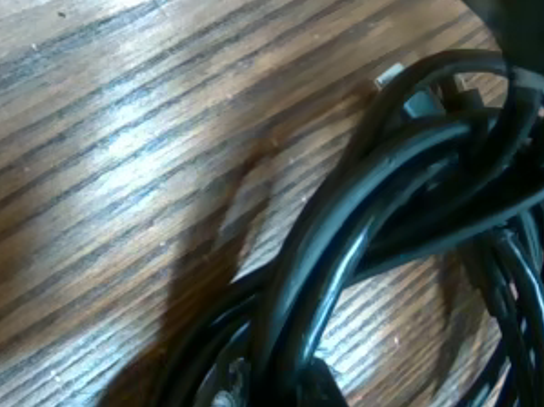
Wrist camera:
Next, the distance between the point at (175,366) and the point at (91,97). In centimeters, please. 5.3 centimetres
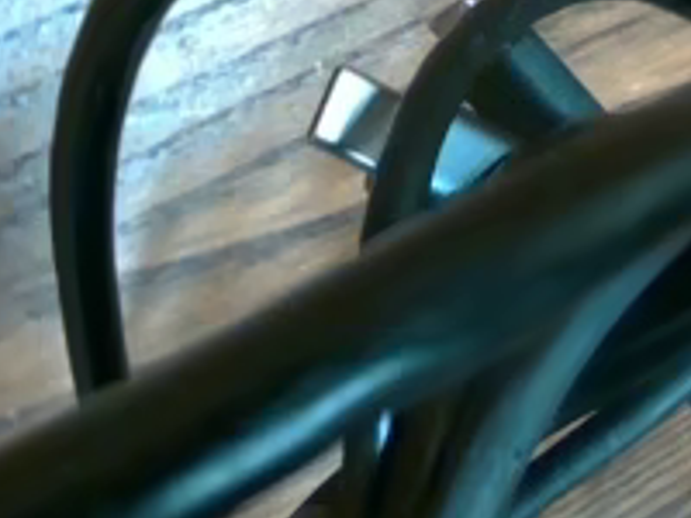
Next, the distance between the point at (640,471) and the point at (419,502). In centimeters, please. 11.0 centimetres
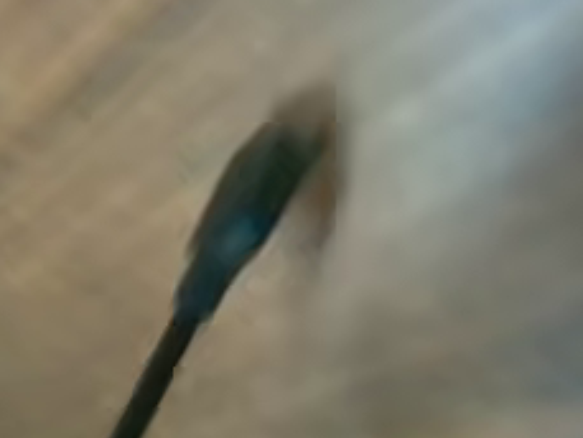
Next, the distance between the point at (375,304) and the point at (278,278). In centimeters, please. 2.0 centimetres
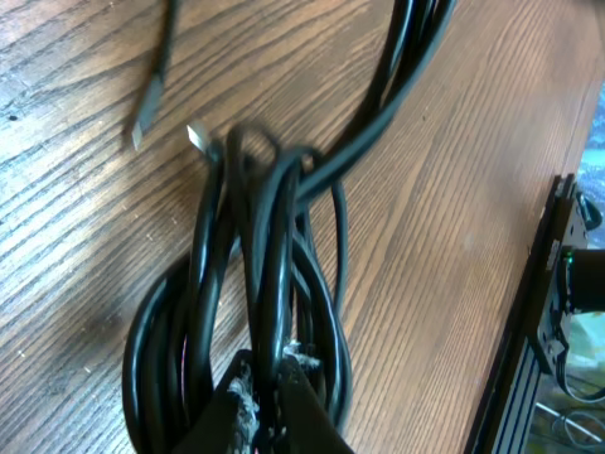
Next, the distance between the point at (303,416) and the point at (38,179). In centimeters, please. 12.3 centimetres
